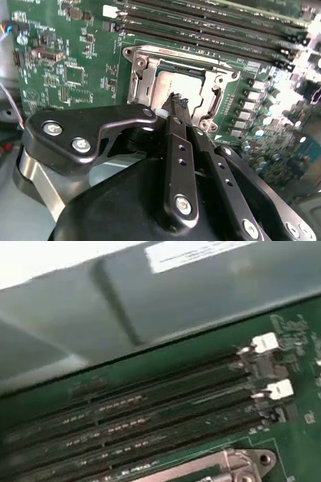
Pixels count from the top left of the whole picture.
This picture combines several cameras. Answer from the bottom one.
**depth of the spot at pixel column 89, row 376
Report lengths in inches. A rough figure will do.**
8 in

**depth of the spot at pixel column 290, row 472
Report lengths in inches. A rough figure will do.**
7 in

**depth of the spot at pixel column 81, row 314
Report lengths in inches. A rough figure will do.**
4 in

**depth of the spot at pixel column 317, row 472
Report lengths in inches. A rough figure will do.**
7 in

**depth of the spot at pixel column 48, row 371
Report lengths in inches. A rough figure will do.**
7 in

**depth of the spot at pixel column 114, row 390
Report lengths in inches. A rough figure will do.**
7 in

